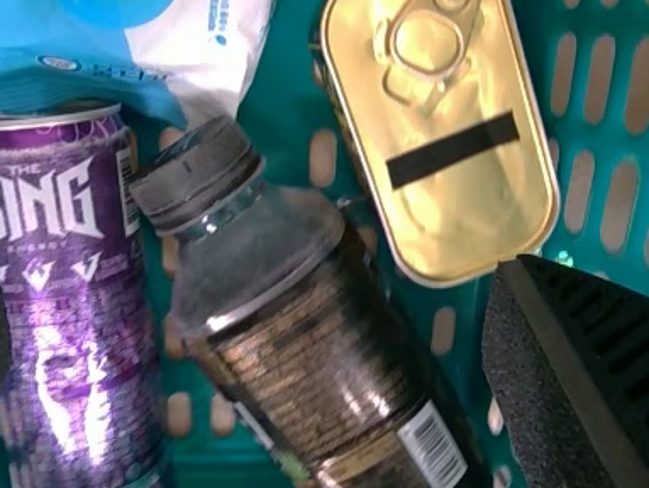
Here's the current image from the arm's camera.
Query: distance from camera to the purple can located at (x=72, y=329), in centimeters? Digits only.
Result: 20.0
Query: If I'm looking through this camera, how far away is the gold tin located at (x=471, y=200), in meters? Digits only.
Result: 0.209
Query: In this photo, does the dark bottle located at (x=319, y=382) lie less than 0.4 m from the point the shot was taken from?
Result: yes
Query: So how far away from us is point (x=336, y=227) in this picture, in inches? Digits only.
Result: 7.9
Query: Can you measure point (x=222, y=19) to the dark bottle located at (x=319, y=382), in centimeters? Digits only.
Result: 11.0
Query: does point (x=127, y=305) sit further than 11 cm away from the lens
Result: yes
